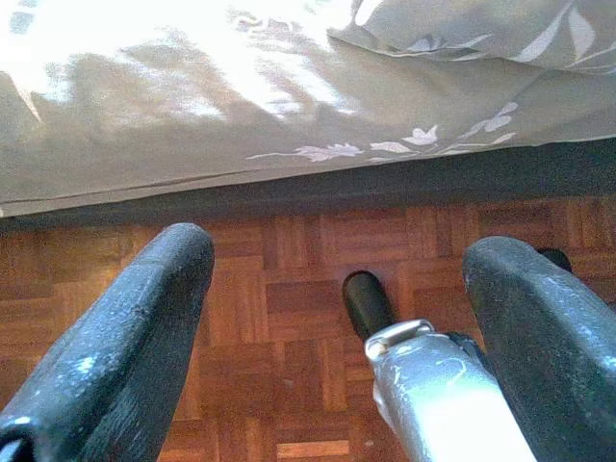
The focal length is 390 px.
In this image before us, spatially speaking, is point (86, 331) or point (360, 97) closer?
point (86, 331)

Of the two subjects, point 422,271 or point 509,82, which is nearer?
point 509,82

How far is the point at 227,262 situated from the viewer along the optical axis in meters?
0.697

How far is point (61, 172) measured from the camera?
307 mm

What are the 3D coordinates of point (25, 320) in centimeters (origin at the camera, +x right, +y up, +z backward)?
(-52.3, -16.9, -70.9)

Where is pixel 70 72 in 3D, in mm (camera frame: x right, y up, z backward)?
(-151, 99, -243)

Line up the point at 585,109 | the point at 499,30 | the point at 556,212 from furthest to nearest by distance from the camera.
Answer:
1. the point at 556,212
2. the point at 585,109
3. the point at 499,30

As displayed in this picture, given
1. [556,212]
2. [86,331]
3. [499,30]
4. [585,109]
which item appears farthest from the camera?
[556,212]

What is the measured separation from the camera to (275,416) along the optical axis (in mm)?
699

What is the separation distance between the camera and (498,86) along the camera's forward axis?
25.0cm

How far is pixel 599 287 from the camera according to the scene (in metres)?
0.677

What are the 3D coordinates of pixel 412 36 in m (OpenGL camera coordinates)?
(0.051, 0.095, -0.190)

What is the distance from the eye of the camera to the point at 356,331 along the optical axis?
0.673 meters

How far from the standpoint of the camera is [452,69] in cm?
24.2

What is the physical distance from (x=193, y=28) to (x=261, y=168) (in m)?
0.131

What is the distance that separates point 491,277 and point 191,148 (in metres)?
0.253

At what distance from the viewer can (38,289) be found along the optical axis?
709mm

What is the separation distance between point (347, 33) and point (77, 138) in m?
0.198

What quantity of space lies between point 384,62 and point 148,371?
230 mm

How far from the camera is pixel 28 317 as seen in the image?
2.326 feet

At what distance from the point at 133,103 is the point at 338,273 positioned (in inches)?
19.39

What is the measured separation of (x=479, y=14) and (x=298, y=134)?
14.0cm
